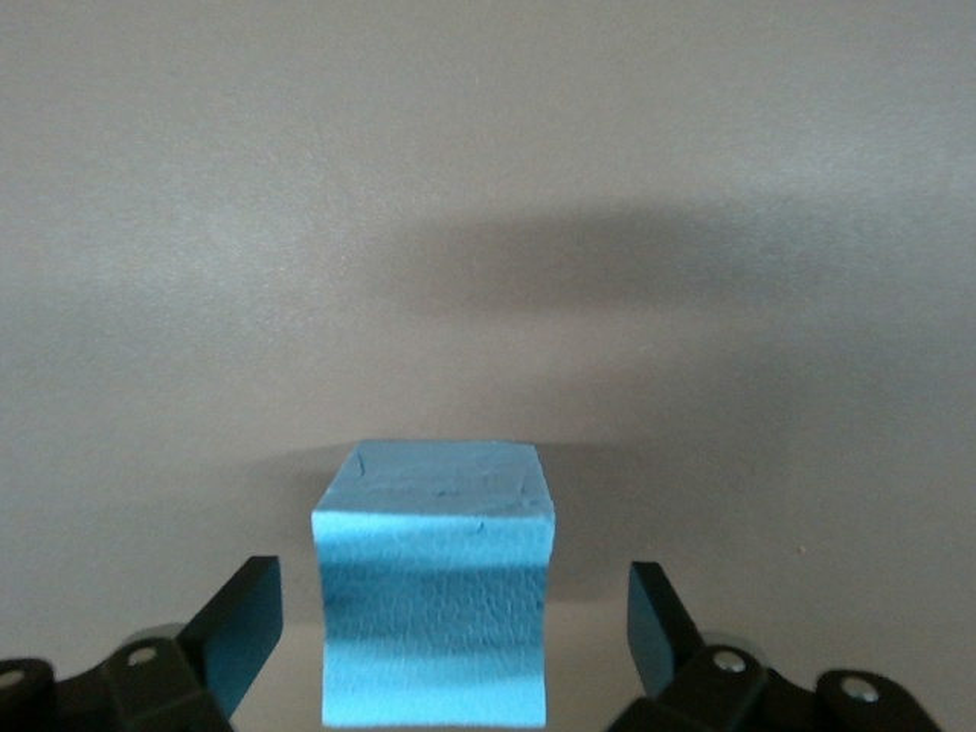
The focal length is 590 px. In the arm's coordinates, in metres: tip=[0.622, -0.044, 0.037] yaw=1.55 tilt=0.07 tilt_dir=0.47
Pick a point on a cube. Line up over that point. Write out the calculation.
Cube: pixel (435, 603)
Going straight down, the gripper lands at: (455, 596)
Offset right in the picture: about -0.003 m
Offset up in the picture: about 0.013 m
Picture right, in the arm's axes = (cos(yaw), sin(yaw)) = (cos(1.55), sin(1.55)) = (0.021, 1.000)
Picture up, in the arm's axes = (-sin(yaw), cos(yaw)) = (-1.000, 0.021)
Move = offset right * picture right + offset up * picture up = -0.003 * (0.021, 1.000) + 0.013 * (-1.000, 0.021) = (-0.013, -0.003) m
New position = tip + move = (0.622, -0.044) + (-0.013, -0.003) = (0.609, -0.047) m
Length of the move = sqrt((-0.013)^2 + (-0.003)^2) = 0.013 m
Lined up before moving (within 0.02 m)? 0.013 < 0.02, so yes
